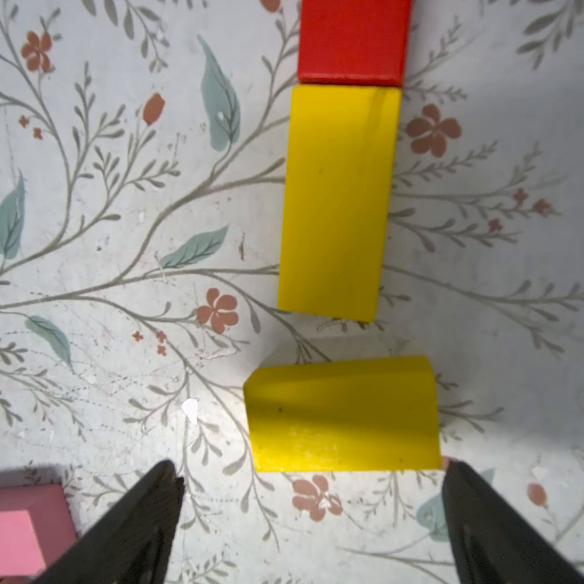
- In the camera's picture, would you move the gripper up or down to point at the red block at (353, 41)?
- Up
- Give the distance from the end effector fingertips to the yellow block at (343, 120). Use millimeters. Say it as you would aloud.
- Ninety-four millimetres
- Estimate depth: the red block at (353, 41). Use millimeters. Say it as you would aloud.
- Eighty-eight millimetres
